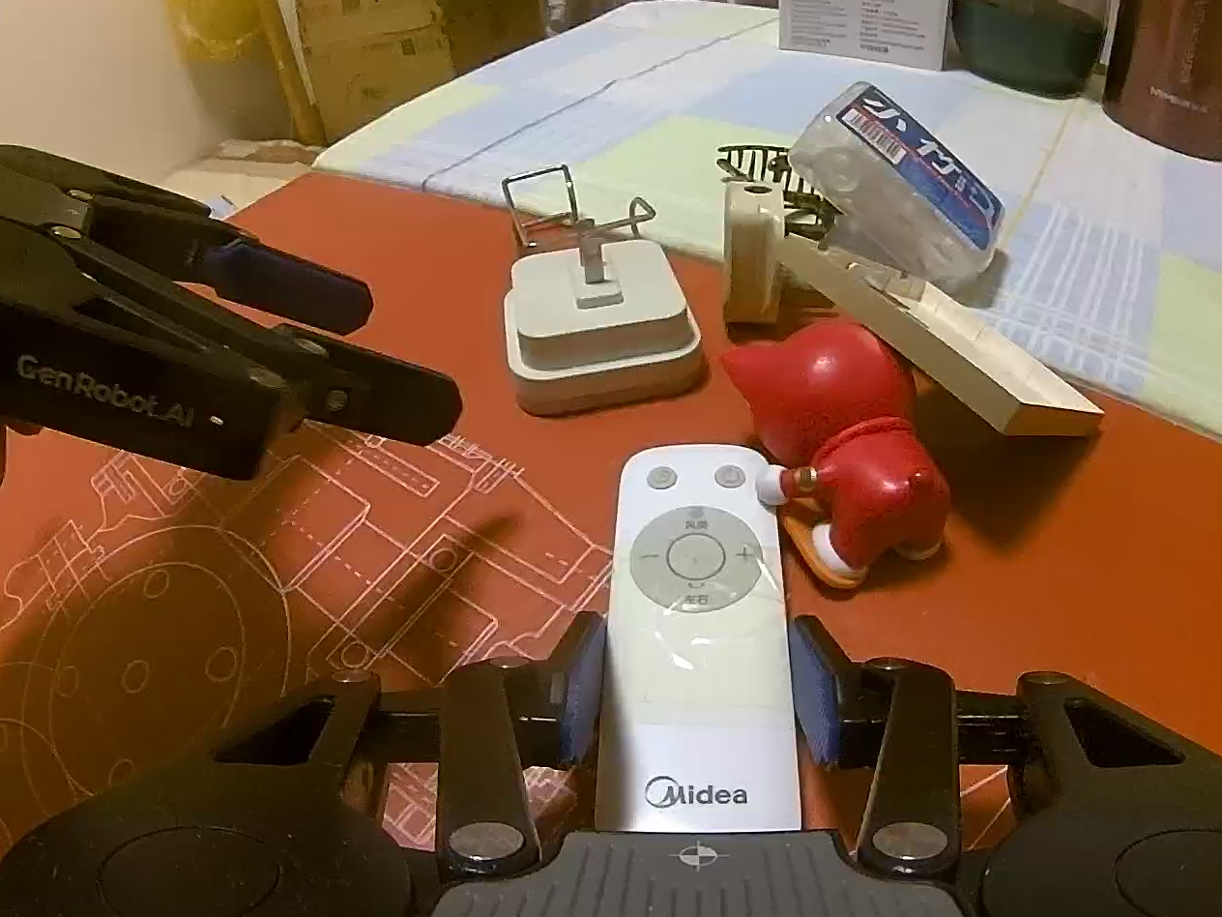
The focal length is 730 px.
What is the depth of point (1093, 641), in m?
0.165
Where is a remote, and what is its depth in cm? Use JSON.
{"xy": [696, 753], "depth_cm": 12.5}
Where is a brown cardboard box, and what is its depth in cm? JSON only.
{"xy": [427, 14], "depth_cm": 92.2}
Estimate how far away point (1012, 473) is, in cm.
20.6
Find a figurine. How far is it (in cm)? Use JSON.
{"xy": [830, 399], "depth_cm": 18.0}
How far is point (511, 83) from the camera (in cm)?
47.5
